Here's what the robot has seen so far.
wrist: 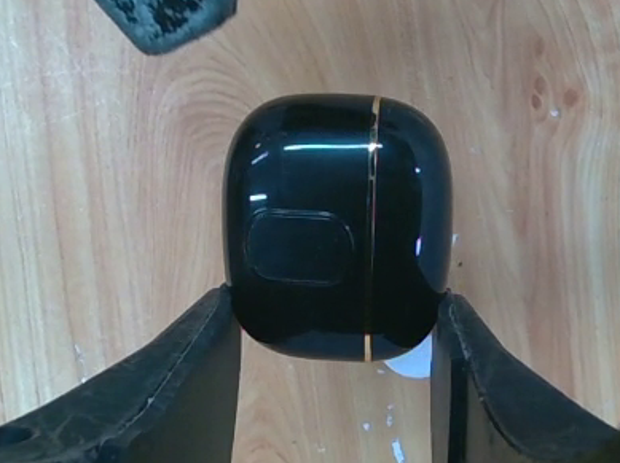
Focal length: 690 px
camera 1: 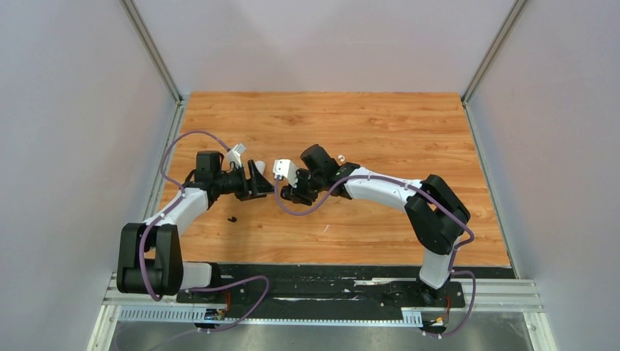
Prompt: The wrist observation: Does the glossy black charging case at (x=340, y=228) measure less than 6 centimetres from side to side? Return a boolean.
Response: true

